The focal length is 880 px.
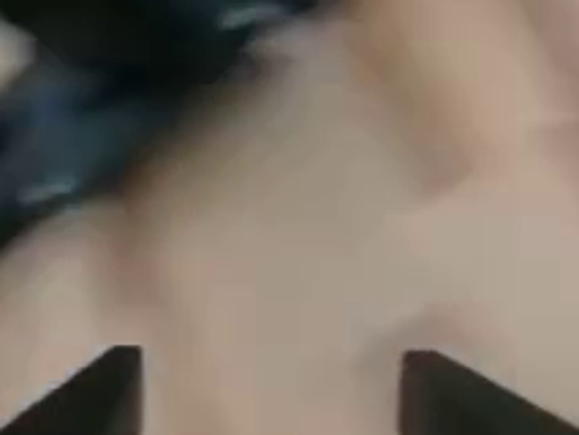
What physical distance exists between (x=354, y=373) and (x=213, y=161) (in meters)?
0.099

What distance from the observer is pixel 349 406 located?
0.250 meters

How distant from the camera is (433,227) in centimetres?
25.3

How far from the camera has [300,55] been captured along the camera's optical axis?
0.304 metres

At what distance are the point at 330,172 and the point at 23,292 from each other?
149 millimetres

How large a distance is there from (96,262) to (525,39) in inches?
6.81

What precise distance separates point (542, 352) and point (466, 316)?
0.023 meters

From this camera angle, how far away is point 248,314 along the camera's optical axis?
0.924 feet

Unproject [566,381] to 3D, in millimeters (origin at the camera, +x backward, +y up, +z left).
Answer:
(-218, -40, -66)

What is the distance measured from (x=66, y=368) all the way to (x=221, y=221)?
0.083m

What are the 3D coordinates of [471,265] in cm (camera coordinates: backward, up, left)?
(-24.3, -1.3, -4.8)

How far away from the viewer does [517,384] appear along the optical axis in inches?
8.84

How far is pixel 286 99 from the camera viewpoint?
11.90 inches

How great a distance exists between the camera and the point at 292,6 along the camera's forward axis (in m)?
0.300

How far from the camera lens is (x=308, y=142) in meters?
0.290

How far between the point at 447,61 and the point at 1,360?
0.209 m

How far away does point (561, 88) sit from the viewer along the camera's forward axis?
0.244 meters

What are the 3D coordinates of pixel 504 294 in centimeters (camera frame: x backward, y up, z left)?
(-23.4, -2.0, -5.5)
